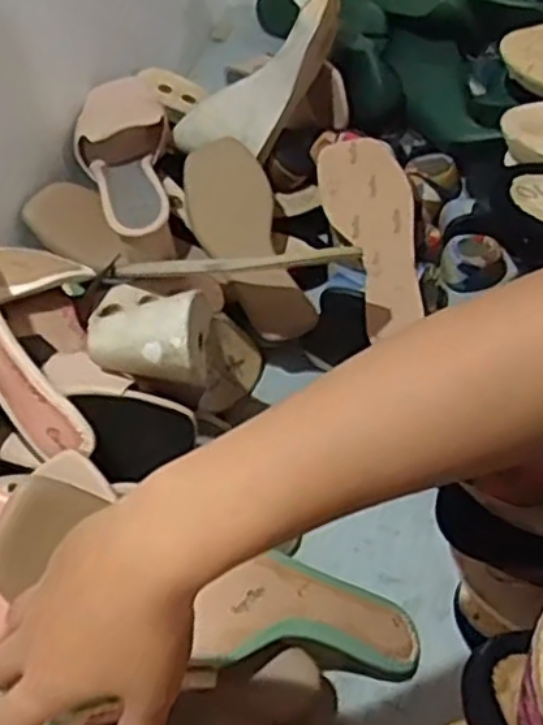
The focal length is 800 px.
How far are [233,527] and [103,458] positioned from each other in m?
0.315

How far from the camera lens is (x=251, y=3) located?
111.9 cm

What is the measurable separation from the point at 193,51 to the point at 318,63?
0.989 feet

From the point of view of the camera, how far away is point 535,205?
1.736 ft

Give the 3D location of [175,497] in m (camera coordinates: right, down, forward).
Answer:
(-0.034, 0.049, 0.303)

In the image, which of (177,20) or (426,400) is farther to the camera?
(177,20)

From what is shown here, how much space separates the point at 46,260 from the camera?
0.707 m

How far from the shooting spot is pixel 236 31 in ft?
3.640

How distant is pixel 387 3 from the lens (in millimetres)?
960

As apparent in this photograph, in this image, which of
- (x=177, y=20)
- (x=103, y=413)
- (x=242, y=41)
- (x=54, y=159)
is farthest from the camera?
(x=242, y=41)

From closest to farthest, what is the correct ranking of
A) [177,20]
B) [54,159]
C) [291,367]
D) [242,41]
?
[291,367], [54,159], [177,20], [242,41]

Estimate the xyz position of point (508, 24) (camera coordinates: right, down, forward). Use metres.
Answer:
(0.270, -0.386, 0.875)

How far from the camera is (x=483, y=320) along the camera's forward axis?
27.6 cm

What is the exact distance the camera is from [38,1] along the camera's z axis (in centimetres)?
77.7

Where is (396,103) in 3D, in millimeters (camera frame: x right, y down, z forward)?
(139, -288, 869)

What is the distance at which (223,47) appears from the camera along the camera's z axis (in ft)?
3.615

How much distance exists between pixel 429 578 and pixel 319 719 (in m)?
0.128

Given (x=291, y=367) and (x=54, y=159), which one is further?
(x=54, y=159)

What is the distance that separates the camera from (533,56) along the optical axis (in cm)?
64.7

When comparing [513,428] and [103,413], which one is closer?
[513,428]

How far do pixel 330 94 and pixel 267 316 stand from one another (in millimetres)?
284

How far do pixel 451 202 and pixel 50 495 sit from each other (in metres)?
0.480
